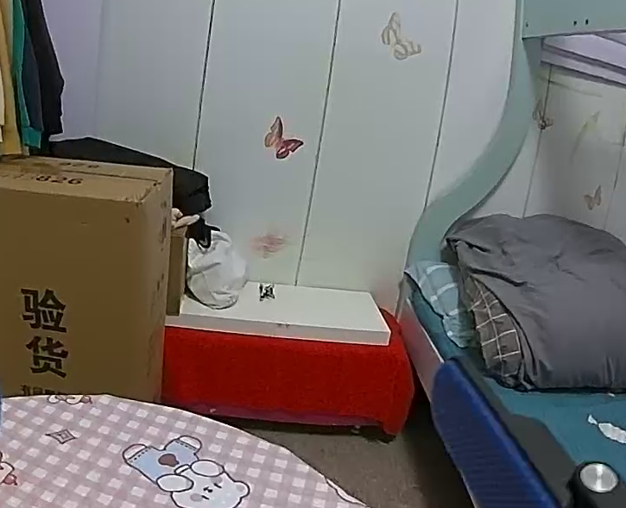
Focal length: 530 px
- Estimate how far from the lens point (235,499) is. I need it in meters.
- 0.474 m
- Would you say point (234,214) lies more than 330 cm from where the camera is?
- no
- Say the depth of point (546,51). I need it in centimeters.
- 163.2 cm
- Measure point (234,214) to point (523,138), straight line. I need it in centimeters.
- 104.0 cm
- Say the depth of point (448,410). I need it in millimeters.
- 113 mm
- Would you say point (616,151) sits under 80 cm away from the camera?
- no
